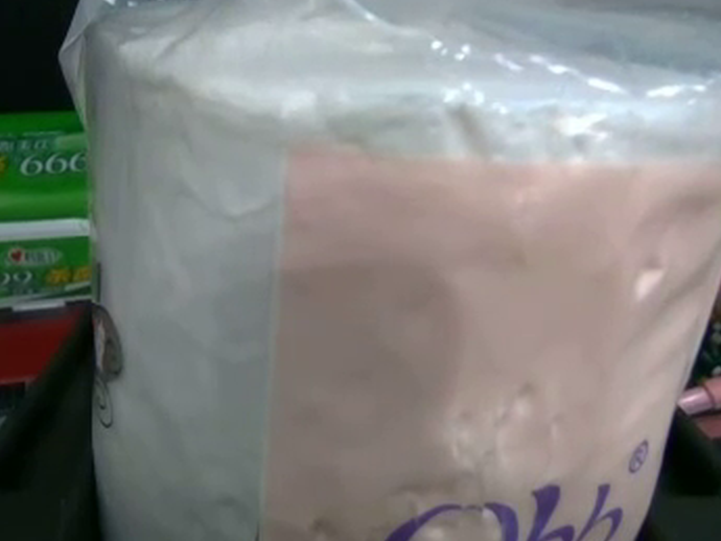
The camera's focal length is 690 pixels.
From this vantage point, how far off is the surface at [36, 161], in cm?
32.0 centimetres
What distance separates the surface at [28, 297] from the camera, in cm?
34.9 centimetres
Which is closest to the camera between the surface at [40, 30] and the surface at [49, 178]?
The surface at [49, 178]
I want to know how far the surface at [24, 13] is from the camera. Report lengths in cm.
52.2 centimetres
